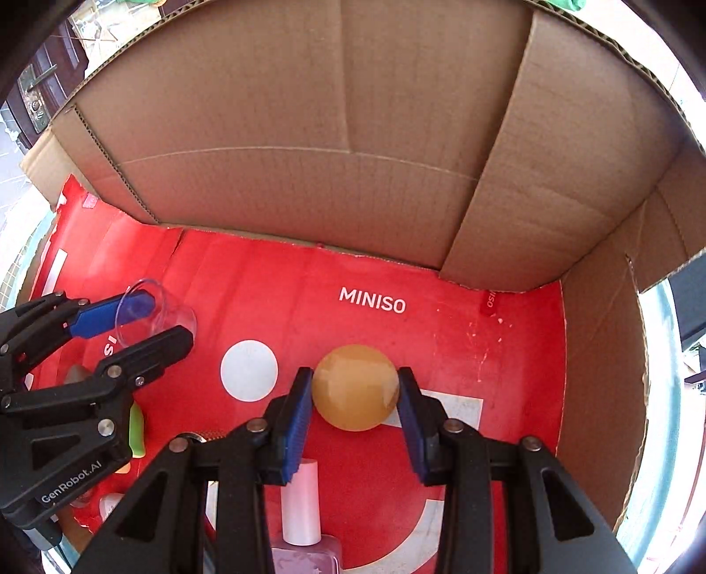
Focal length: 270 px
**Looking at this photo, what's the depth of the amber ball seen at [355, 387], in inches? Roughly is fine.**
4

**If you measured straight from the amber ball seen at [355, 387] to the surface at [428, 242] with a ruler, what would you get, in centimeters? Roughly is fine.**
7

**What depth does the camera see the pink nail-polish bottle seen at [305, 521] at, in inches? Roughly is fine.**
3

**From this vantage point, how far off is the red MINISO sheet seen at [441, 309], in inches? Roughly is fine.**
5

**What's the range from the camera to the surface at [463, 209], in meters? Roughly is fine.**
0.10

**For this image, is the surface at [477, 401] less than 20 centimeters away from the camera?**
Yes.

